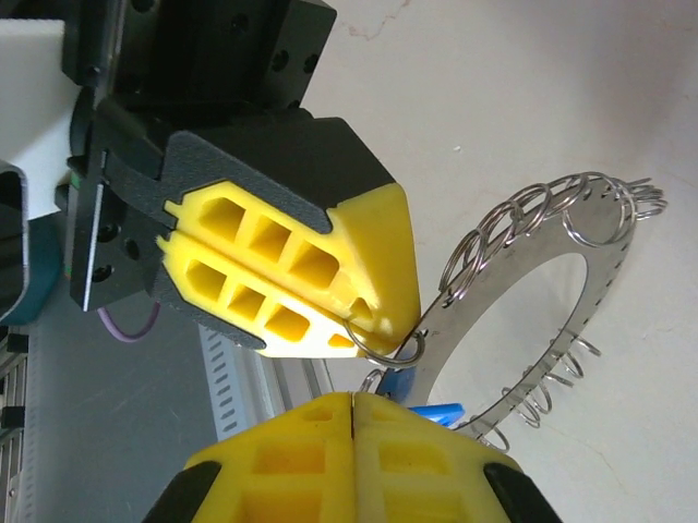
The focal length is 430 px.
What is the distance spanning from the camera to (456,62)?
1.077 ft

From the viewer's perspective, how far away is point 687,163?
0.226m

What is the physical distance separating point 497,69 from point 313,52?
0.225m

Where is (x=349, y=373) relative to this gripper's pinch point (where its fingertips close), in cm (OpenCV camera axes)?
(0.1, 4.8, 22.1)

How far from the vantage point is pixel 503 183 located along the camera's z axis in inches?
11.12

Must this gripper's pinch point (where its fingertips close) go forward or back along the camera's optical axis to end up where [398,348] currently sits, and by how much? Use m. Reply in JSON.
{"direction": "forward", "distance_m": 0.020}

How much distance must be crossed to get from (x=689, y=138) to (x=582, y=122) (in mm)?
55

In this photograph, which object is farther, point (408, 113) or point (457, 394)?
point (408, 113)

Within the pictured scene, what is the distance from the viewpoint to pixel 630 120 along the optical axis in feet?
0.810

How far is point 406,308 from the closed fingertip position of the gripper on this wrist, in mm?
29

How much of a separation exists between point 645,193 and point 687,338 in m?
0.078

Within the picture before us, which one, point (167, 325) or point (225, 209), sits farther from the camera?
point (167, 325)

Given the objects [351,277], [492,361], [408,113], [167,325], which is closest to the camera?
[351,277]

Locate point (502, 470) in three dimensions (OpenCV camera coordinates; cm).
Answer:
(2.2, 3.0, 6.2)

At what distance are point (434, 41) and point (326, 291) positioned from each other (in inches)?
12.45

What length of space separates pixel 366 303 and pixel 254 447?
46mm

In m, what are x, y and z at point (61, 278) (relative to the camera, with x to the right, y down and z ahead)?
(-0.428, 0.025, 0.637)

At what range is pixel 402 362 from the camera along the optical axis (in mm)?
110

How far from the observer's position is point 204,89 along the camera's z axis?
0.112 meters

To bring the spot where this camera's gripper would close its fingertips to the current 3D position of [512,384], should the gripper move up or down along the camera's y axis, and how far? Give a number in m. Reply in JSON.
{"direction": "down", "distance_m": 0.038}

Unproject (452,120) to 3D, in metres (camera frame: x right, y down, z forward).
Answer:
(0.078, -0.105, 0.317)

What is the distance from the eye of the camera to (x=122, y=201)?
111 mm

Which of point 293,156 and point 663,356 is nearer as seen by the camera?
point 293,156

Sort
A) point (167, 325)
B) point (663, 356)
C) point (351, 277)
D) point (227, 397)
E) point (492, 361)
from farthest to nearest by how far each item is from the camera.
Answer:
1. point (167, 325)
2. point (227, 397)
3. point (492, 361)
4. point (663, 356)
5. point (351, 277)

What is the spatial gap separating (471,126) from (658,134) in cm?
11.2

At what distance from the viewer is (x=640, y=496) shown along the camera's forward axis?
20.3cm

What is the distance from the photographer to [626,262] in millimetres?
230
